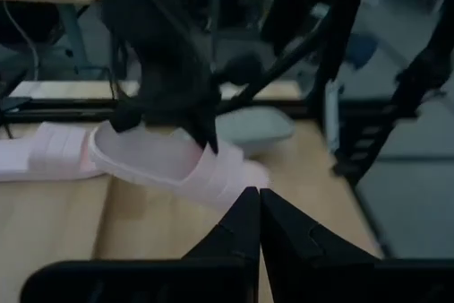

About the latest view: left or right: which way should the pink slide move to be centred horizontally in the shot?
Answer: right
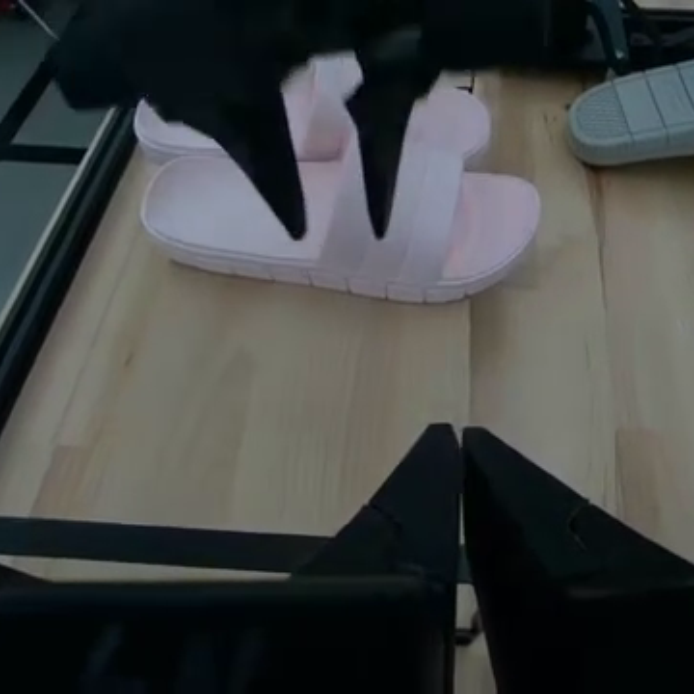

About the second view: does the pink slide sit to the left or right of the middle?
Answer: right
